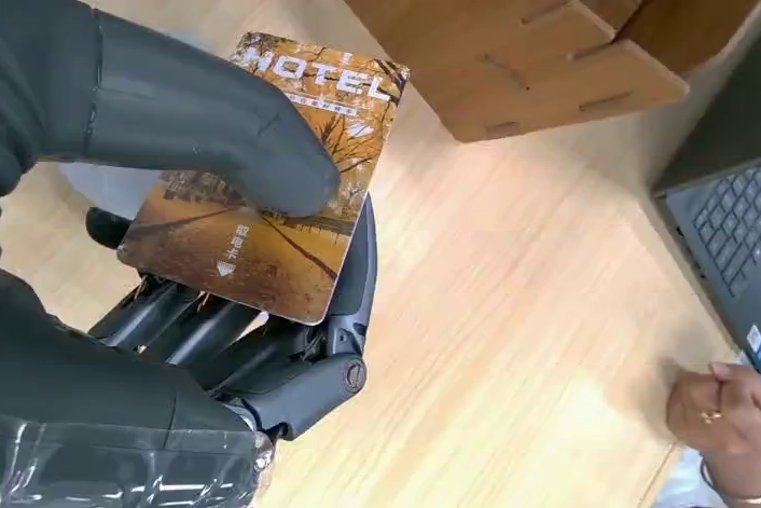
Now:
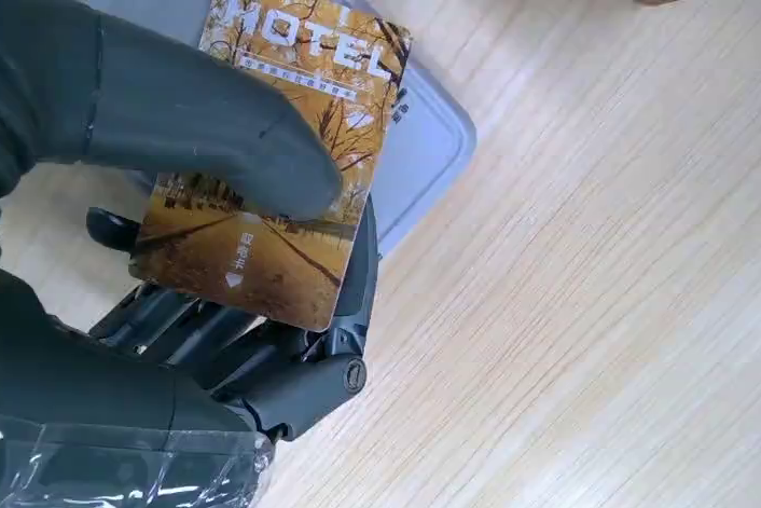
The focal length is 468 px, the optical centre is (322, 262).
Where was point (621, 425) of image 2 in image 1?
[472, 426]
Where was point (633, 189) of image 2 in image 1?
[464, 252]
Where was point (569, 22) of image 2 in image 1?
[422, 149]
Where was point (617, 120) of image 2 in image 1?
[451, 208]
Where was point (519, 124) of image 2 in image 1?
[396, 204]
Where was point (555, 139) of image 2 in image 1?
[418, 216]
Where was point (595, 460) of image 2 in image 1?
[457, 456]
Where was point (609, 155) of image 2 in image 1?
[449, 229]
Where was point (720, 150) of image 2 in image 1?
[509, 233]
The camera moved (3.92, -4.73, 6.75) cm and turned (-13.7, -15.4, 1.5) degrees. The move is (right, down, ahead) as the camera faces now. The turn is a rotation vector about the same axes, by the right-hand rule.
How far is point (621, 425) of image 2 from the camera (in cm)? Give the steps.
In image 1: (472, 426)
Lens distortion: small
Without the rotation = (472, 426) rotated by (13.7, 15.4, -1.5) degrees = (618, 315)
Disparity in y = 315 − 425 = -110 px
Pixels from centre = 315 − 262 = 53 px
Depth = (focal length × move down − pixels from centre × move ahead) ÷ disparity = (468 × (-4.73) − 53 × 6.75) ÷ (-110) = (-2213.64 − 357.75) ÷ (-110) = -2571.39 ÷ (-110) = 23.4 cm
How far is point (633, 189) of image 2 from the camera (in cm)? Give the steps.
In image 1: (464, 252)
Lens distortion: small
Without the rotation = (464, 252) rotated by (13.7, 15.4, -1.5) degrees = (625, 121)
Disparity in y = 121 − 189 = -68 px
Pixels from centre = 121 − 262 = -141 px
Depth = (focal length × move down − pixels from centre × move ahead) ÷ disparity = (468 × (-4.73) − (-141) × 6.75) ÷ (-68) = (-2213.64 − (-951.75)) ÷ (-68) = -1261.89 ÷ (-68) = 18.6 cm
